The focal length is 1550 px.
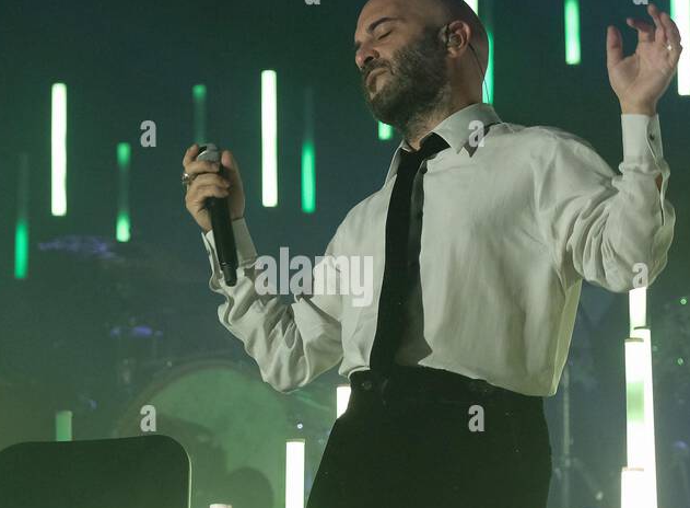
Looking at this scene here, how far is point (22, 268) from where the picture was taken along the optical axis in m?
4.95

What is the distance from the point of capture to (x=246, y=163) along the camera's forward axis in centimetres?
481

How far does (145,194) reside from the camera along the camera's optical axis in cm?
504

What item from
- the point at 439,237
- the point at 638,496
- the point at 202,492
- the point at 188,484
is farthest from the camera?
the point at 202,492

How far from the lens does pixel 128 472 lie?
3.35m

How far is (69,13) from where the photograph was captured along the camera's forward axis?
15.2 feet

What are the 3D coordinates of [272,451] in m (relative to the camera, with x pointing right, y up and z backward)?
(-0.22, -0.60, -4.69)

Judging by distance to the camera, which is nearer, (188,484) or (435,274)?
(435,274)

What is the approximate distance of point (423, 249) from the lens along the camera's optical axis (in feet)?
7.88

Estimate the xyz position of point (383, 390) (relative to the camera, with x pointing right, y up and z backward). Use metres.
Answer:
(0.06, -0.21, -2.33)

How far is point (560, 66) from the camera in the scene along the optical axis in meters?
4.60

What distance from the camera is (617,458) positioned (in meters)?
4.82

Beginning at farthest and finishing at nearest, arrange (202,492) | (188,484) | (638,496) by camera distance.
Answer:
(202,492) → (188,484) → (638,496)

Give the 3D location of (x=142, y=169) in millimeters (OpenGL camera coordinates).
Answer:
(-656, 274, -5026)

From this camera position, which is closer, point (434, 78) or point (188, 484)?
point (434, 78)

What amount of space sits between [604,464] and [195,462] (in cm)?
127

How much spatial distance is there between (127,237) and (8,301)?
0.53m

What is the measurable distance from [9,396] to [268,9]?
54.8 inches

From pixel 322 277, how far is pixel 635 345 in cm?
58

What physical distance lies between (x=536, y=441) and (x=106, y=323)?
2.89 metres

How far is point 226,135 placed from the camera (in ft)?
15.8

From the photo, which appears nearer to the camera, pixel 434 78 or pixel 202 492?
pixel 434 78

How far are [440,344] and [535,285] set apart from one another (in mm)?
170
